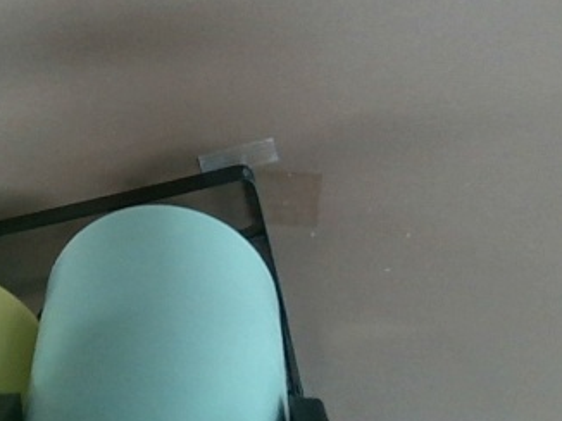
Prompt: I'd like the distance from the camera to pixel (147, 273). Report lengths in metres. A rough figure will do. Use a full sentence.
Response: Relative to the camera, pixel (147, 273) sits at a depth of 0.16 metres.

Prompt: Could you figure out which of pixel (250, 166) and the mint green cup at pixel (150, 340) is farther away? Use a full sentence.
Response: Between pixel (250, 166) and the mint green cup at pixel (150, 340), the one lying at greater depth is pixel (250, 166).

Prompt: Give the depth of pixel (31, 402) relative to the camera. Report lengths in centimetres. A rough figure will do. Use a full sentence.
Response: The distance from the camera to pixel (31, 402) is 14 centimetres.

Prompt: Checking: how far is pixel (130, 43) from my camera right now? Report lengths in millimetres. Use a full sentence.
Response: The distance from the camera to pixel (130, 43) is 239 millimetres.

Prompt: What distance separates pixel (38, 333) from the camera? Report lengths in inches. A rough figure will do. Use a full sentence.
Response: The camera is separated from pixel (38, 333) by 7 inches.

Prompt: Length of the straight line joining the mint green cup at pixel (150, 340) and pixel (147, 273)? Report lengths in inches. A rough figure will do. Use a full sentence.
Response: The real-world distance between the mint green cup at pixel (150, 340) and pixel (147, 273) is approximately 1 inch.

